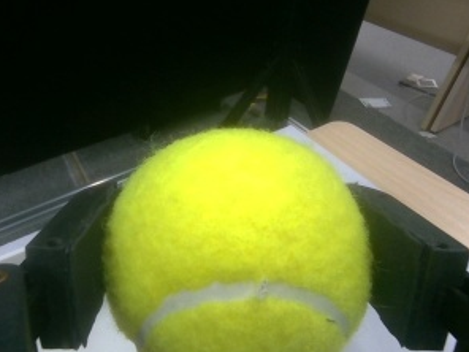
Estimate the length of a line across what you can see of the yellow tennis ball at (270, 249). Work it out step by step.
Real span ≈ 6.2 cm
Edge pixels: (105, 249), (368, 249)
Span in pixels = 368 − 105 = 263 px
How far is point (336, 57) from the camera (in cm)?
120.6
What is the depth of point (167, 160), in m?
0.081
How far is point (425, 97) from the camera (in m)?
1.725
